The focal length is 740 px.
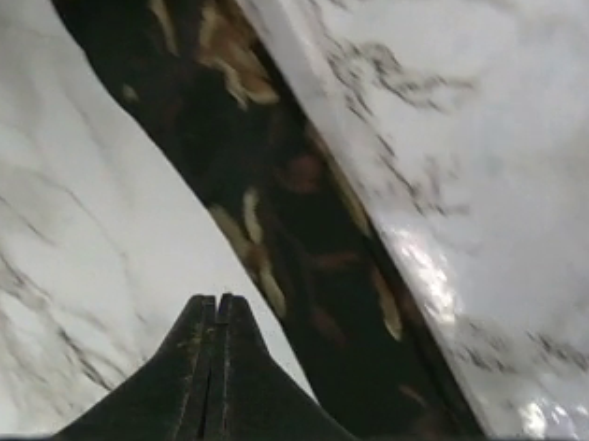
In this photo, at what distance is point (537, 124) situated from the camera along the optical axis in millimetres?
179

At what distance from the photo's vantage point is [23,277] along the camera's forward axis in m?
0.236

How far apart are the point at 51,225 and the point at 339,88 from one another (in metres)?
0.102

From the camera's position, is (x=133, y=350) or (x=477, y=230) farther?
(x=133, y=350)

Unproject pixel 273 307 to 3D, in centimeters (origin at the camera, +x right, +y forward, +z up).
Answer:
(-0.6, 20.5, -2.4)

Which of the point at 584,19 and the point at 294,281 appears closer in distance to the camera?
the point at 584,19

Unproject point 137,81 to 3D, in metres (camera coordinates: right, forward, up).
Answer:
(-0.042, 0.193, 0.037)

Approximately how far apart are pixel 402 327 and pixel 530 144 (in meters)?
0.057

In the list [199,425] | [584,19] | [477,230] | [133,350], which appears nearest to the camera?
[199,425]

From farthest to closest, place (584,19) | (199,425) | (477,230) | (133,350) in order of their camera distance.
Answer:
(133,350), (477,230), (584,19), (199,425)

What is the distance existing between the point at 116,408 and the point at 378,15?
4.90 inches

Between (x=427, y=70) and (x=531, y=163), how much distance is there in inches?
1.34

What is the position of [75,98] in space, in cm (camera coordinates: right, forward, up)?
(-6.4, 20.9, 3.6)

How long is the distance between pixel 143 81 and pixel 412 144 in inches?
2.84

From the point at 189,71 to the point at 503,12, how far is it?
77 mm

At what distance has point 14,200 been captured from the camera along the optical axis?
228mm

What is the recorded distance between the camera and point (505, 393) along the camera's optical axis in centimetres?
20.4

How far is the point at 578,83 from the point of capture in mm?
173

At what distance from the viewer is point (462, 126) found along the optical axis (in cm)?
18.3

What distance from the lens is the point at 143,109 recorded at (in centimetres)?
19.9

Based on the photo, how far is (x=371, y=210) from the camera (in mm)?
197

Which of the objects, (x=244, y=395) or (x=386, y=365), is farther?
(x=386, y=365)

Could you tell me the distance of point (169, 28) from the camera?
0.602 feet
